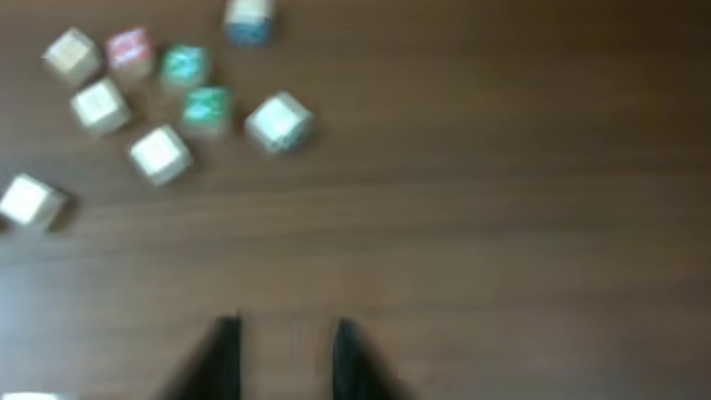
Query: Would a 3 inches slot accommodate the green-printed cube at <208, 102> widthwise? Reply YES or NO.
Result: YES.
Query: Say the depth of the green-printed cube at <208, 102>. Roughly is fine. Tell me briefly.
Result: Looks like 17 inches.
